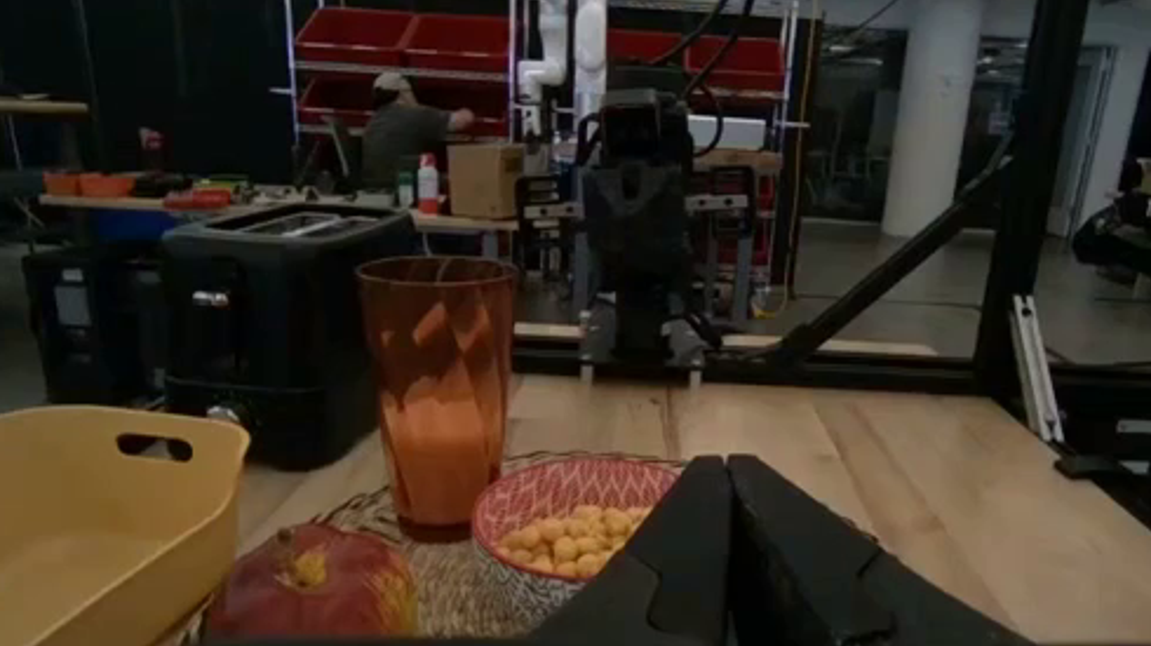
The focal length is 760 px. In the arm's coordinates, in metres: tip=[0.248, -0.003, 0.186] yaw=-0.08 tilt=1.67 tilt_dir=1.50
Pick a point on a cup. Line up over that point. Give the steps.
Cup: at (435, 299)
Where the gripper would land: below the image
Offset right in the image ≈ -0.133 m
Offset up in the image ≈ 0.298 m
Image right, in the arm's axes = (cos(yaw), sin(yaw)) = (cos(-0.08), sin(-0.08)) = (0.997, -0.080)
Image up, in the arm's axes = (-sin(yaw), cos(yaw)) = (0.080, 0.997)
Move = offset right × image right + offset up × image up = -0.133 × (0.997, -0.080) + 0.298 × (0.080, 0.997) = (-0.109, 0.308) m
New position = tip + move = (0.248, -0.003) + (-0.109, 0.308) = (0.139, 0.305) m
Length of the move = √((-0.109)² + 0.308²) = 0.327 m
Already lined up (within 0.02 m)? 0.327 ≥ 0.02, so no
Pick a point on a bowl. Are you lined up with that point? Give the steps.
Bowl: at (602, 482)
Where the gripper would land: below the image
Offset right in the image ≈ -0.038 m
Offset up in the image ≈ 0.285 m
Image right, in the arm's axes = (cos(yaw), sin(yaw)) = (cos(-0.08), sin(-0.08)) = (0.997, -0.080)
Image up, in the arm's axes = (-sin(yaw), cos(yaw)) = (0.080, 0.997)
Move = offset right × image right + offset up × image up = -0.038 × (0.997, -0.080) + 0.285 × (0.080, 0.997) = (-0.015, 0.287) m
New position = tip + move = (0.248, -0.003) + (-0.015, 0.287) = (0.233, 0.284) m
Length of the move = √((-0.015)² + 0.287²) = 0.287 m
Lined up (within 0.02 m)? 0.287 ≥ 0.02, so no
